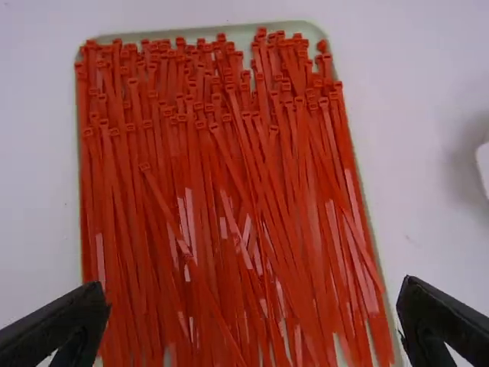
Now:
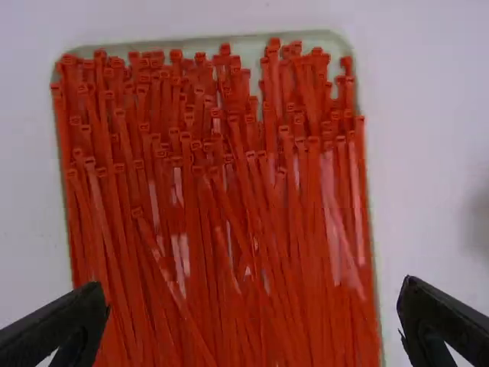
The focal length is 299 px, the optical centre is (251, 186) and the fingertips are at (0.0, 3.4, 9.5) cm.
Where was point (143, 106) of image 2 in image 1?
[152, 79]
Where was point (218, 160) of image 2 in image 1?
[218, 118]
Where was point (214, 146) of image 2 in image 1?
[214, 107]
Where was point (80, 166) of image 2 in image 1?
[95, 127]
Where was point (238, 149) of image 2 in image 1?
[235, 110]
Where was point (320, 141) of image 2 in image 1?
[306, 103]
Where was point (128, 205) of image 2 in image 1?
[137, 158]
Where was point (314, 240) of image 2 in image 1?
[308, 187]
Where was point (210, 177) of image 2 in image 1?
[211, 131]
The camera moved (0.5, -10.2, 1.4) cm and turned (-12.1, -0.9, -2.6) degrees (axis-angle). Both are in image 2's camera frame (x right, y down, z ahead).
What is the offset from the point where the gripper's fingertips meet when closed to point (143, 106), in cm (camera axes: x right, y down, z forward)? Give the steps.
Same point in image 1: (152, 79)
Lens distortion: small
With the camera's turn undone = (152, 79) rotated by (12.1, 0.9, 2.6) degrees = (154, -3)
Disparity in y = -3 - 106 = -109 px
Pixels from centre = -3 - 186 = -189 px
Depth = (focal length * move down - pixels from centre * move ahead) / disparity = (299 * (-10.2) - (-189) * 1.4) / (-109) = (-3049.8 - (-264.6)) / (-109) = -2785.2 / (-109) = 25.6 cm
Right of the camera = (x - centre x) * depth / focal length = (143 - 251) * 25.6 / 299 = -9.2 cm
Down from the camera = (y - centre y) * depth / focal length = (106 - 186) * 25.6 / 299 = -6.8 cm
Offset = (right, down, depth) - fingertips = (-9.2, -6.8, 25.6) - (0.0, 3.4, 9.5) = (-9.2, -10.2, 16.1) cm
Is that point where the fingertips would close? no
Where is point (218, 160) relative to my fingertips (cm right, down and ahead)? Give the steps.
Same point in image 1: (218, 118)
Lens distortion: small
With the camera's turn undone = (218, 118) rotated by (12.1, 0.9, 2.6) degrees = (225, 46)
Disparity in y = 46 - 160 = -114 px
Pixels from centre = 46 - 186 = -140 px
Depth = (focal length * move down - pixels from centre * move ahead) / disparity = (299 * (-10.2) - (-140) * 1.4) / (-114) = (-3049.8 - (-196)) / (-114) = -2853.8 / (-114) = 25.0 cm
Right of the camera = (x - centre x) * depth / focal length = (218 - 251) * 25.0 / 299 = -2.8 cm
Down from the camera = (y - centre y) * depth / focal length = (160 - 186) * 25.0 / 299 = -2.2 cm
Offset = (right, down, depth) - fingertips = (-2.8, -2.2, 25.0) - (0.0, 3.4, 9.5) = (-2.8, -5.6, 15.5) cm
Is that point where the fingertips would close? no
